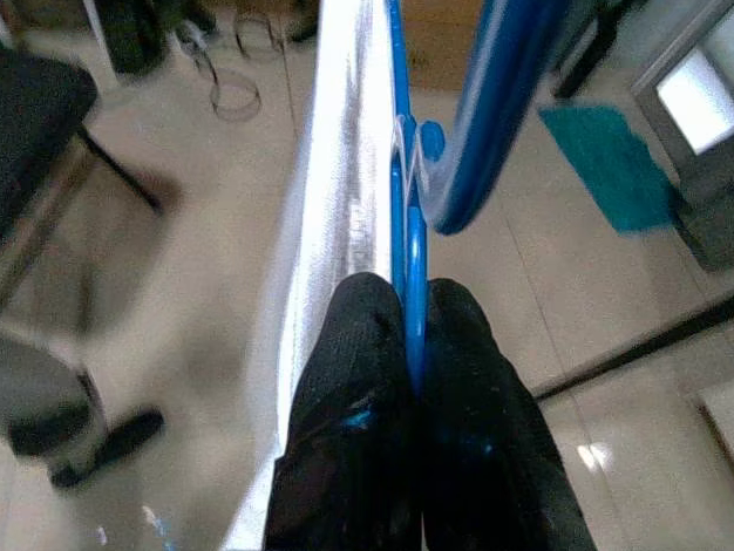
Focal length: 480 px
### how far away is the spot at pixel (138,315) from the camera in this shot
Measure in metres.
~0.964 m

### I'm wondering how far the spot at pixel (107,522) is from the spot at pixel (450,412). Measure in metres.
~0.959 m

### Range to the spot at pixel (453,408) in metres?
~0.063 m

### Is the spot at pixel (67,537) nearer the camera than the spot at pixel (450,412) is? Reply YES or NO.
NO

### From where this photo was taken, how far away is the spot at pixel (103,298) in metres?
~0.967 m

